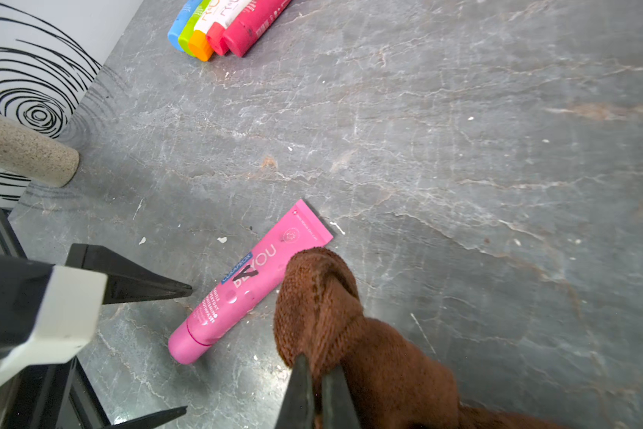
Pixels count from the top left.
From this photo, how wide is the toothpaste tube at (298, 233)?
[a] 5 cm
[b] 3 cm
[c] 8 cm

b

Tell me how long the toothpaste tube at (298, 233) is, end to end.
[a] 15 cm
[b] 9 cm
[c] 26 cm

a

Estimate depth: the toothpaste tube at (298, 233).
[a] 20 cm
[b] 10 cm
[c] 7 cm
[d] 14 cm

a

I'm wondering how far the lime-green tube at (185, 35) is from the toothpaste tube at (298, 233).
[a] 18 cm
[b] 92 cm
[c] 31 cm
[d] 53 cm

c

